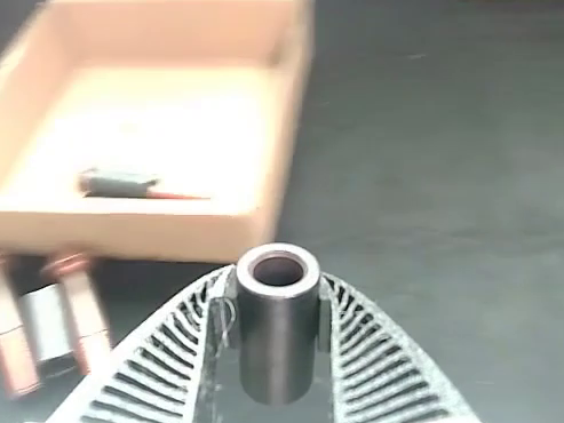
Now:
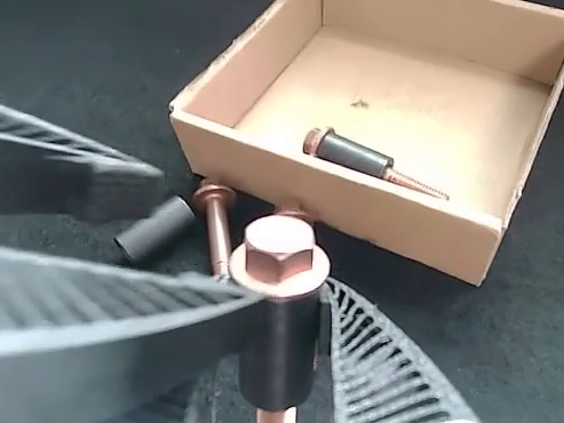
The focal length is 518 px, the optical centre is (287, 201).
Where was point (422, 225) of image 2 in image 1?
[187, 228]
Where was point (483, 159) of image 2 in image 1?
[245, 144]
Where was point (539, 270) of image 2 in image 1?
[308, 229]
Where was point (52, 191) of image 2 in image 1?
out of view
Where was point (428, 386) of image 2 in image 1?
on the gripper
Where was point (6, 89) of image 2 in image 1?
out of view
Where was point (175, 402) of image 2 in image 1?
on the gripper
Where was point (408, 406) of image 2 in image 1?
on the gripper
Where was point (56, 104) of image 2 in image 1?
out of view
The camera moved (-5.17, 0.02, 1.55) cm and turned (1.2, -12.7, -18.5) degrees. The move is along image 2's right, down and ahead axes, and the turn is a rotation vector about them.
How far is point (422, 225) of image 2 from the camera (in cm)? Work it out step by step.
In image 1: (187, 228)
Lens distortion: small
With the camera's turn undone = (187, 228) rotated by (-1.2, 12.7, 18.5) degrees = (296, 224)
Disparity in x = 296 − 422 = -126 px
Pixels from centre = 296 − 287 = 9 px
Depth = (focal length × move right − pixels from centre × move ahead) / disparity = (518 × (-5.17) − 9 × 1.55) / (-126) = (-2678.06 − 13.95) / (-126) = -2692.01 / (-126) = 21.4 cm
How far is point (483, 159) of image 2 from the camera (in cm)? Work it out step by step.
In image 1: (245, 144)
Lens distortion: small
With the camera's turn undone = (245, 144) rotated by (-1.2, 12.7, 18.5) degrees = (377, 162)
Disparity in x = 377 − 483 = -106 px
Pixels from centre = 377 − 287 = 90 px
Depth = (focal length × move right − pixels from centre × move ahead) / disparity = (518 × (-5.17) − 90 × 1.55) / (-106) = (-2678.06 − 139.5) / (-106) = -2817.56 / (-106) = 26.6 cm
